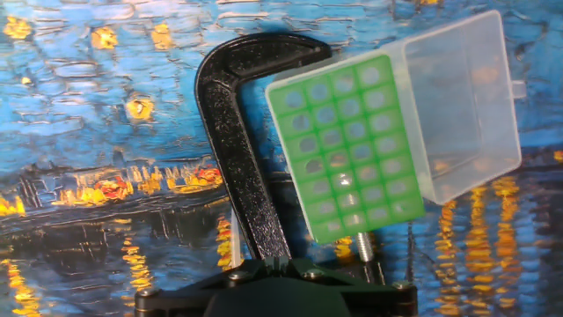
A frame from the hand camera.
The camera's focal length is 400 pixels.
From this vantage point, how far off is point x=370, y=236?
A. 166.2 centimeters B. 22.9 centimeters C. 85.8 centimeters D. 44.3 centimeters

D

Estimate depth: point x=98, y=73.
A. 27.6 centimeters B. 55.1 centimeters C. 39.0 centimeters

C

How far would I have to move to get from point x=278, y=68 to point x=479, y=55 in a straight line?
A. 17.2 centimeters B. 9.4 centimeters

A

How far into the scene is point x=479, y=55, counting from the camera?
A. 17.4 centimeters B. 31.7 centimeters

B

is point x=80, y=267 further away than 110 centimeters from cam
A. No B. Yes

A

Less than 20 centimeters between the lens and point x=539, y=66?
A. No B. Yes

A

